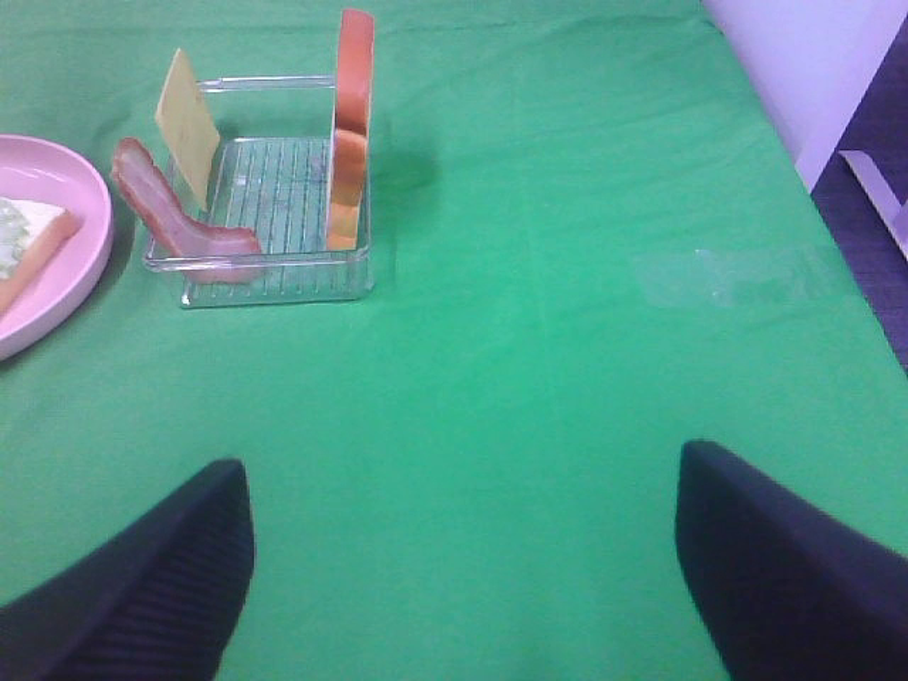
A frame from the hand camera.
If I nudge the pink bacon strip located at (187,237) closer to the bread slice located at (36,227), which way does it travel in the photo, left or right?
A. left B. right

A

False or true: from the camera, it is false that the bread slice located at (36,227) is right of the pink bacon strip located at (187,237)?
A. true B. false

A

